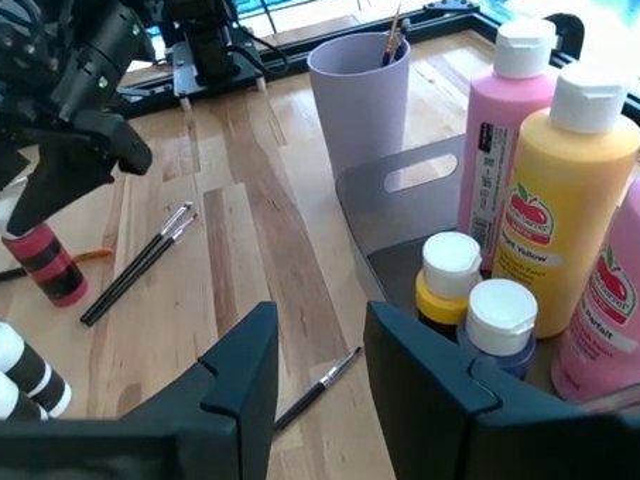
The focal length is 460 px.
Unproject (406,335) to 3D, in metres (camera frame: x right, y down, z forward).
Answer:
(0.015, 0.017, 0.085)

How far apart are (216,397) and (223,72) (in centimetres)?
62.1

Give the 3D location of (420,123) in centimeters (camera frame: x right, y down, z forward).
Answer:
(10.7, -12.6, 50.4)

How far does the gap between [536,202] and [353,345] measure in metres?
0.148

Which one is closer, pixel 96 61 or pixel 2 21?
pixel 2 21

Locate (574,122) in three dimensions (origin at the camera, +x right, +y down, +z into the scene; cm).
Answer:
(11.0, -5.2, 20.8)

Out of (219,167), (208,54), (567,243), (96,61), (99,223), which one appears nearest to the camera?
(567,243)

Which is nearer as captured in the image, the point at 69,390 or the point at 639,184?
the point at 639,184

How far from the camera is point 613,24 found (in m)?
2.479

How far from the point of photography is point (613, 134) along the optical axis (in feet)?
0.683

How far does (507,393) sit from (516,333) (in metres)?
0.135

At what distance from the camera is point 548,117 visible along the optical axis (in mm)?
220

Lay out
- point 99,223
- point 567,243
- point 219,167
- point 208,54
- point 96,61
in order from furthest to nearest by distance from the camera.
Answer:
point 208,54 → point 219,167 → point 99,223 → point 96,61 → point 567,243

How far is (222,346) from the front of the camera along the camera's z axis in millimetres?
78

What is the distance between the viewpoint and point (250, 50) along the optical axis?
0.642m

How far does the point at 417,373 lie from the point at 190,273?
333 millimetres

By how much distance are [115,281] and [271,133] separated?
0.251m

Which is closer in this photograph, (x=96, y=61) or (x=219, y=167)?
(x=96, y=61)

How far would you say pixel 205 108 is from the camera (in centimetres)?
60.2

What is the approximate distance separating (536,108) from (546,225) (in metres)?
0.064

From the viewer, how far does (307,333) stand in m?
0.325

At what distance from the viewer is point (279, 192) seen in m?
0.447

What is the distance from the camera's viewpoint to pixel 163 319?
349 mm
